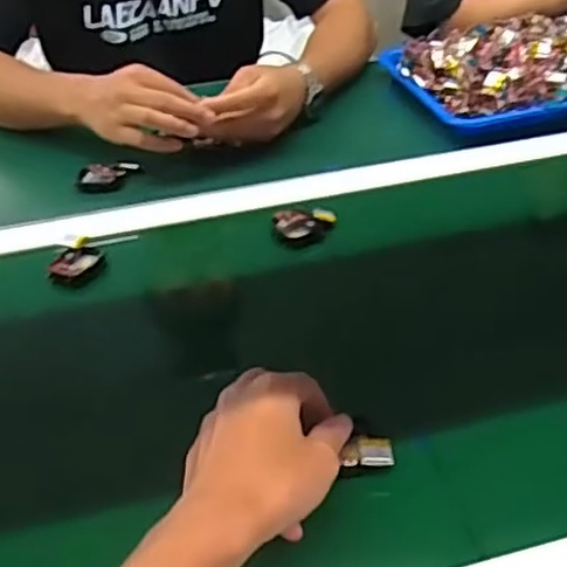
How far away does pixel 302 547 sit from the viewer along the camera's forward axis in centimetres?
41.3

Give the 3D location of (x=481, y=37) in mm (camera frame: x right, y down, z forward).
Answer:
(226, -281, 832)

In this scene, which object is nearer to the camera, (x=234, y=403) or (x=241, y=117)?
(x=234, y=403)

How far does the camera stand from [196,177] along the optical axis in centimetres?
80.5

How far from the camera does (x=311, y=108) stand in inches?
32.33

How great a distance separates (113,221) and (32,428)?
1.251 feet

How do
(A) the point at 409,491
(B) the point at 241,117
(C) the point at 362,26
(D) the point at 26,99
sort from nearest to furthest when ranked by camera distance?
(A) the point at 409,491 → (B) the point at 241,117 → (D) the point at 26,99 → (C) the point at 362,26

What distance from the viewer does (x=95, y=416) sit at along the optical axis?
1000 mm

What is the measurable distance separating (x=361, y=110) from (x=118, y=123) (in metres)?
0.29

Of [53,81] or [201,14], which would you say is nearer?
[53,81]

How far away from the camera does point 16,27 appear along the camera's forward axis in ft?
3.32

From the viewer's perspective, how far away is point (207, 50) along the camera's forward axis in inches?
41.97

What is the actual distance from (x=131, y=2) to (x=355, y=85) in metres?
0.33

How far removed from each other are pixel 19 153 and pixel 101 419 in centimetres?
36.2

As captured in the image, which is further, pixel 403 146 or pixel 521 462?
pixel 403 146

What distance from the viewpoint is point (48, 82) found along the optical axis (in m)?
0.80

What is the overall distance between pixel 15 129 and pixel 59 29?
0.27 metres

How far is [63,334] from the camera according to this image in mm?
949

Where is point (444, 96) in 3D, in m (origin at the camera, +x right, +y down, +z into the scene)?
(0.182, -0.211, 0.822)

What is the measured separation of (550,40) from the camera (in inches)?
32.10

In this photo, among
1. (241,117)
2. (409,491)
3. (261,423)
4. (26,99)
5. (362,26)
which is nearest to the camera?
(261,423)

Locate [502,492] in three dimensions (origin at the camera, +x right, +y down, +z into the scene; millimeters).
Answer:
(131, 125, 436)

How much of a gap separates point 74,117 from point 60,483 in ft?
1.54
